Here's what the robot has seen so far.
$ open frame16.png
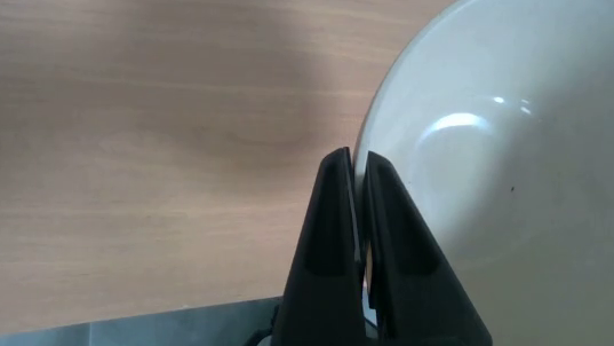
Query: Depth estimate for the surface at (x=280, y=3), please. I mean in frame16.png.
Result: The camera is 0.283 m from the surface at (x=280, y=3).
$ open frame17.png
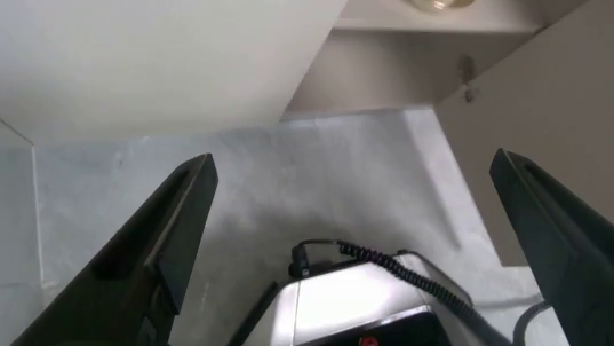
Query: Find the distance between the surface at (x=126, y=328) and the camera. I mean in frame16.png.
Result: That's 0.883 m.
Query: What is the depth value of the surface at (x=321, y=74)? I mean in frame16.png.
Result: That's 0.281 m.
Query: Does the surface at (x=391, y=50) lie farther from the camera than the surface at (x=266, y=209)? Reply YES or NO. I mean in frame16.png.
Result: YES
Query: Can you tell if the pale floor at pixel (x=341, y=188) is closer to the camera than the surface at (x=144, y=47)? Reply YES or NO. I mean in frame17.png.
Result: NO
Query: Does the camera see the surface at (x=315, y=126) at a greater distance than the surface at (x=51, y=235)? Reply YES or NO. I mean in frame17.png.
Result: YES
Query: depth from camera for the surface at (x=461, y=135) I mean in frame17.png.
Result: It's 0.720 m away.
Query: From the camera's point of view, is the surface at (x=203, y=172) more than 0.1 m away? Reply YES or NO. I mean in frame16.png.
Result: YES
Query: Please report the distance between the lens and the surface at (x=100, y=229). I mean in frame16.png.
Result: 0.218 m, roughly.
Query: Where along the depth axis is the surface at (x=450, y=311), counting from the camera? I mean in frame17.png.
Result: That's 0.595 m.
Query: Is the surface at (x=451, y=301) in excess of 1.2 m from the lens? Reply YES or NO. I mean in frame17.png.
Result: NO
